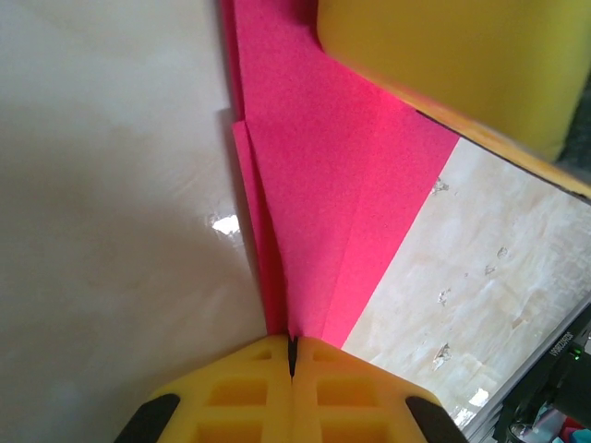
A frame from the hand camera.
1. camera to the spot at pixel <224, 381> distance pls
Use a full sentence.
From the viewpoint of this photo, the spot at pixel <224, 381> is 7.1 centimeters away.
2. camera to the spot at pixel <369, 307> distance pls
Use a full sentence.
From the viewpoint of this photo, the spot at pixel <369, 307> is 11.4 centimeters away.
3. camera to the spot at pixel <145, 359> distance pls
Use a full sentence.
From the viewpoint of this photo, the spot at pixel <145, 359> is 7.0 centimeters away.
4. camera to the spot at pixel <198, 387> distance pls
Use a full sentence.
From the viewpoint of this photo, the spot at pixel <198, 387> is 6.7 centimeters away.
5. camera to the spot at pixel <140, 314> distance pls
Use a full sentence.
From the viewpoint of this photo, the spot at pixel <140, 314> is 6.6 centimeters away.
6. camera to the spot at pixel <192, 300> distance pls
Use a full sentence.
From the viewpoint of this photo, the spot at pixel <192, 300> is 7.2 centimeters away.
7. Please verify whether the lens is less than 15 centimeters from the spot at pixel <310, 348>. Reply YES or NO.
YES
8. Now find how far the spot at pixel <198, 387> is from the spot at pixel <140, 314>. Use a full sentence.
The straight-line distance between the spot at pixel <140, 314> and the spot at pixel <198, 387> is 1.7 centimeters.
